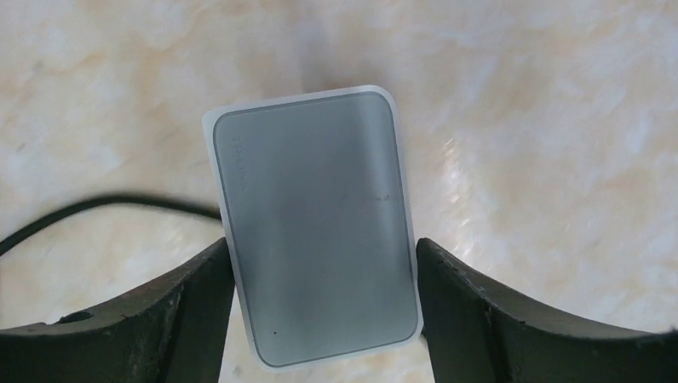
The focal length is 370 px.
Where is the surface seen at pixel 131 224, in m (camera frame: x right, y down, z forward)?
(-0.120, 0.019, 0.212)

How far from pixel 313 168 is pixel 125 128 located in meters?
0.13

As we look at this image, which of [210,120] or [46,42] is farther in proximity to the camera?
[46,42]

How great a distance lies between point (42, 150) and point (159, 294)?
18.2 centimetres

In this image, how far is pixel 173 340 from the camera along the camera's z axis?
84 mm

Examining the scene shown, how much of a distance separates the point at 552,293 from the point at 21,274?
0.31m

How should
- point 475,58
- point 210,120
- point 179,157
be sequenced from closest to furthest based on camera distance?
point 210,120 < point 475,58 < point 179,157

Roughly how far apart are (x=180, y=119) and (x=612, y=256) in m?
0.24

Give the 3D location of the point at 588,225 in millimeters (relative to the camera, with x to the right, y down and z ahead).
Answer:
(131, 18, 191)

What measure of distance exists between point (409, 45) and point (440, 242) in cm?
10.3

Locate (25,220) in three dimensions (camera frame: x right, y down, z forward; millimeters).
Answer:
(-187, 17, 216)

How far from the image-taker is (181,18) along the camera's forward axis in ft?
0.62

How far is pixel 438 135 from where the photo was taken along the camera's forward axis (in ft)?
0.62

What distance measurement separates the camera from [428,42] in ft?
0.59

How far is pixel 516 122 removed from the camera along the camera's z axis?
185 millimetres

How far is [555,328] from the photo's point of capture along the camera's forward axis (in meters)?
0.06

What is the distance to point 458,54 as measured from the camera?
18.1 centimetres

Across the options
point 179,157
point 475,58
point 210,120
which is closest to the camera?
point 210,120

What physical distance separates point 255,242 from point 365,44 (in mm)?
114

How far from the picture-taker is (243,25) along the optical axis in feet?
0.61

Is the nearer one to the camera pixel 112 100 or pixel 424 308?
pixel 424 308

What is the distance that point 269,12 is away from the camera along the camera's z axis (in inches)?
7.26

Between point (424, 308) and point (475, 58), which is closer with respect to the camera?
point (424, 308)
